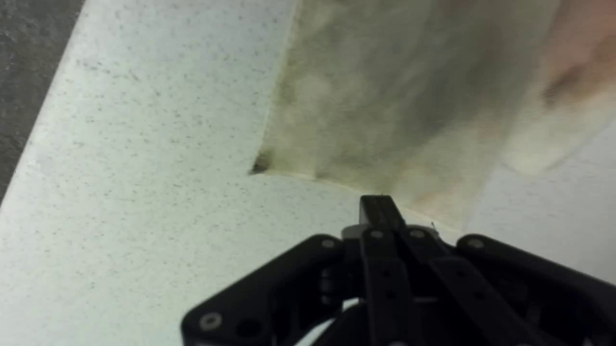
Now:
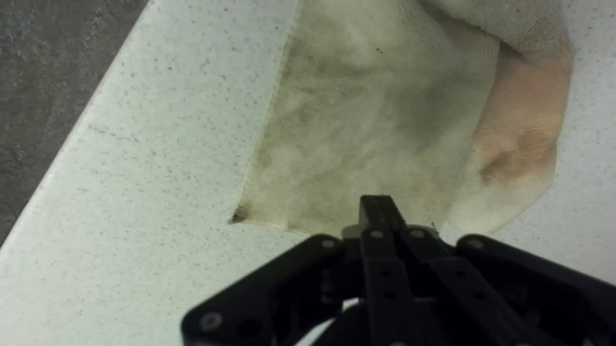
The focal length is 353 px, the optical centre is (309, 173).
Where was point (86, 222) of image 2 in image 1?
[88, 182]
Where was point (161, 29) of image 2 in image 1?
out of view
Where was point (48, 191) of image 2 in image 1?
[39, 147]
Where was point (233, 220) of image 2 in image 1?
[253, 171]
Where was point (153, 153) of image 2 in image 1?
[156, 93]
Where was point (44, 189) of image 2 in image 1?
[34, 144]
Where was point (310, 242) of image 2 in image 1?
on the gripper
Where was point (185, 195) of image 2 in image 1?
[197, 144]
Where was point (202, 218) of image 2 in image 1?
[218, 171]
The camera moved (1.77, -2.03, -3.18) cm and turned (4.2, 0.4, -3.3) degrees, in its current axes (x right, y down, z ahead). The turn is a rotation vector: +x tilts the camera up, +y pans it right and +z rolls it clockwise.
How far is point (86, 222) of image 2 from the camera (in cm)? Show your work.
Same point in image 1: (88, 182)
Lens distortion: small
Corrected for the turn = (88, 182) rotated by (-4.2, -0.4, 3.3) degrees = (83, 195)
Parallax in y = 195 − 222 = -27 px
Pixels from centre = 195 − 173 = 22 px
Depth = (focal length × move down − pixels from centre × move ahead) ÷ parallax = (353 × (-2.03) − 22 × (-3.18)) ÷ (-27) = (-716.59 − (-69.96)) ÷ (-27) = -646.63 ÷ (-27) = 23.9 cm
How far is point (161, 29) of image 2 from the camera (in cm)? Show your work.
Same point in image 1: out of view, so can't triangulate
Estimated depth ≈ 18.0 cm
